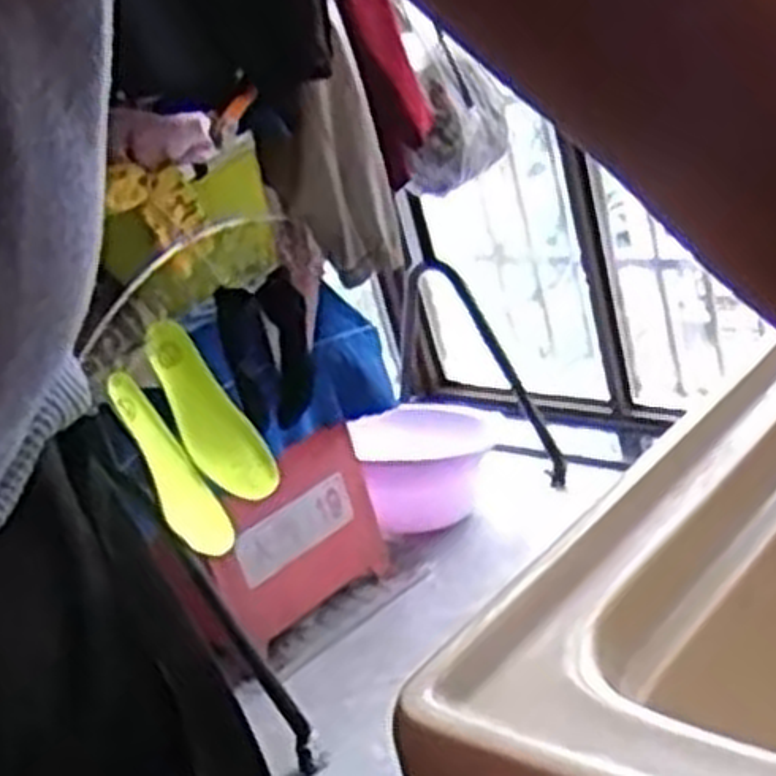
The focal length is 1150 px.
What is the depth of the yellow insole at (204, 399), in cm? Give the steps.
Edges: (149, 325), (270, 496)
True span ≈ 25.9 cm
Span in pixels = √((270 - 149)² + (496 - 325)²) = 209 px
Distance from the camera = focal length × true span / span in pixels = 1150 × 25.9 / 209 = 142.5 cm
